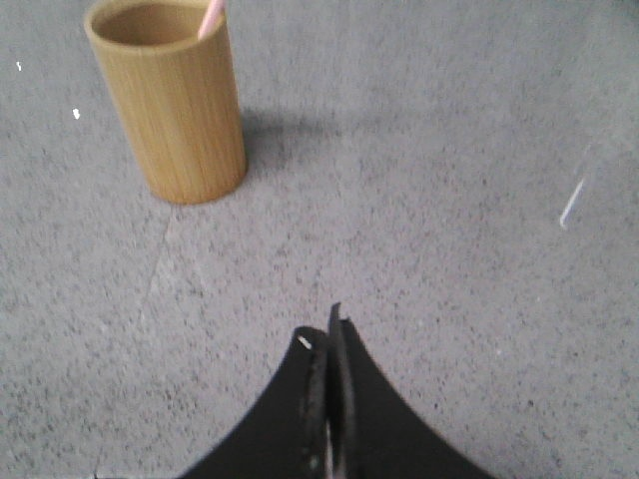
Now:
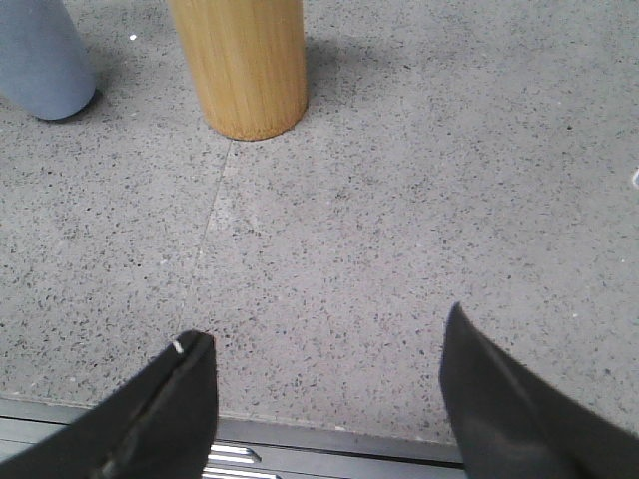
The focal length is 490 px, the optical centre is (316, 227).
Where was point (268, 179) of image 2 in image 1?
[209, 240]
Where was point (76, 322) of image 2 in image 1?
[14, 395]
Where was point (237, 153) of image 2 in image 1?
[179, 217]
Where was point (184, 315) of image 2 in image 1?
[125, 380]
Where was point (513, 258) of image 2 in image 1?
[441, 303]
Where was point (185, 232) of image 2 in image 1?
[126, 296]
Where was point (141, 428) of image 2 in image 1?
on the gripper
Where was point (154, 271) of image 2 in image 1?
[95, 337]
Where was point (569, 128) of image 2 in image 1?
[484, 182]
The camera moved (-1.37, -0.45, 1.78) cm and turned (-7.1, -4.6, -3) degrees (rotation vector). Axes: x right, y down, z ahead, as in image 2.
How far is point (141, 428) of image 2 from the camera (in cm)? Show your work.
Match in image 1: it moves with the camera, so can't triangulate
Depth ~ 7.5 cm
